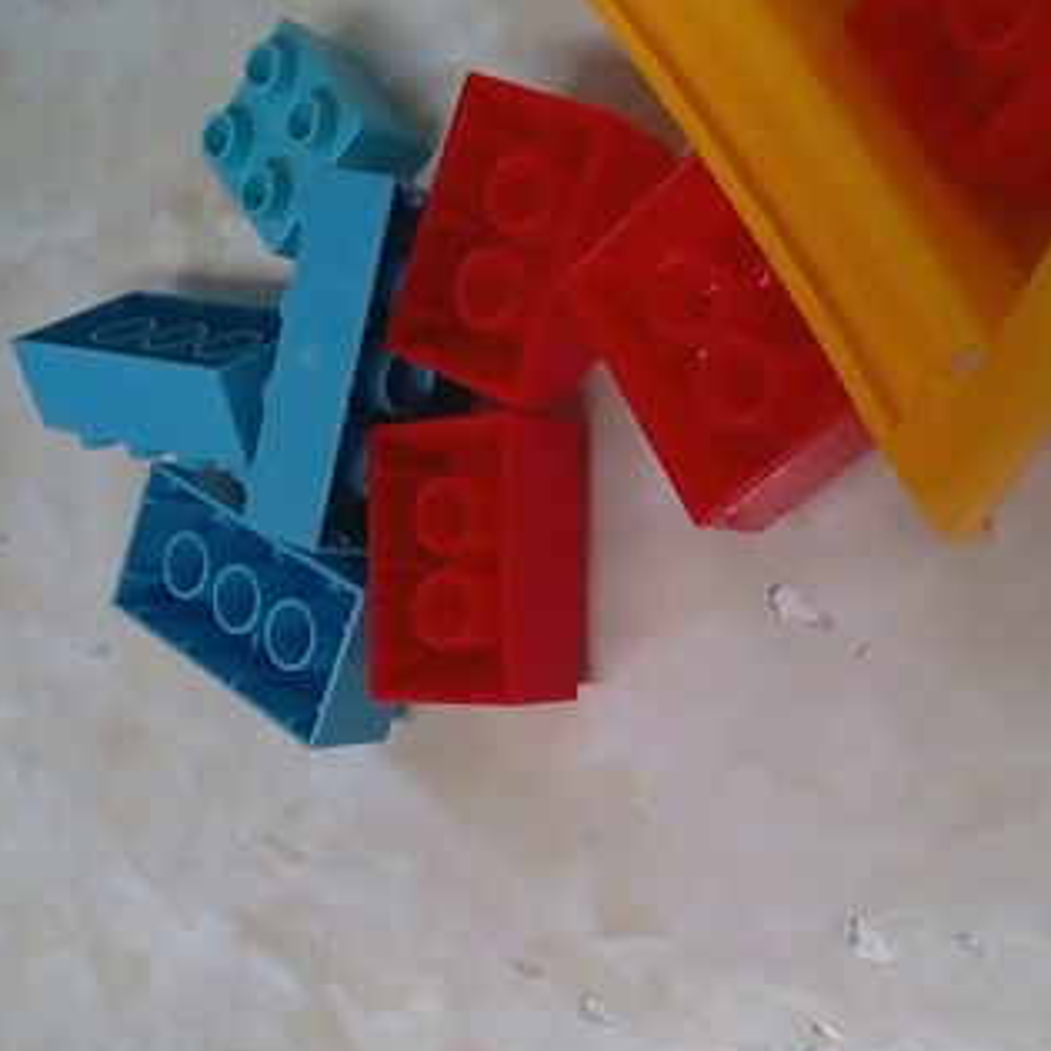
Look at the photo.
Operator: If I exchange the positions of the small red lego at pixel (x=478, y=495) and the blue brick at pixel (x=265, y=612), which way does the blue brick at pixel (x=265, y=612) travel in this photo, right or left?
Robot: right
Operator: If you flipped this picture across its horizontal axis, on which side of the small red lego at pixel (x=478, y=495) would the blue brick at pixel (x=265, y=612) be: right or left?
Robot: left
